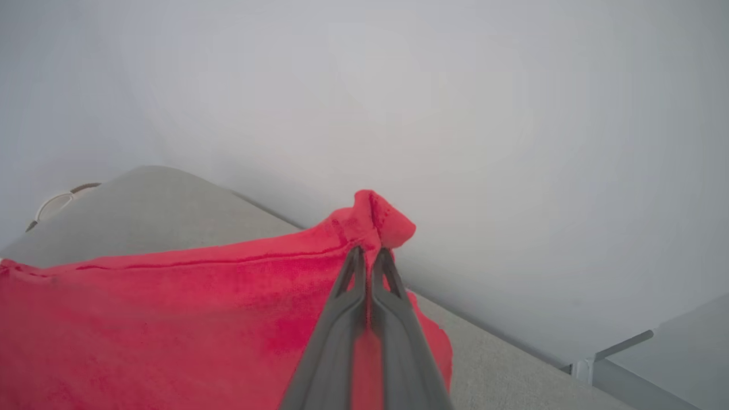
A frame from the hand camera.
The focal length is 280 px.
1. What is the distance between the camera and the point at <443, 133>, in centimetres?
Approximately 37.3cm.
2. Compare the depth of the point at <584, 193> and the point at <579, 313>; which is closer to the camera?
The point at <584, 193>.
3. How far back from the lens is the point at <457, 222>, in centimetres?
Approximately 45.0cm.
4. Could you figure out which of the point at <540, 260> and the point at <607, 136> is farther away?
The point at <540, 260>.
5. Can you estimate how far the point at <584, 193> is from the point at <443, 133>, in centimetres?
Approximately 17.8cm.
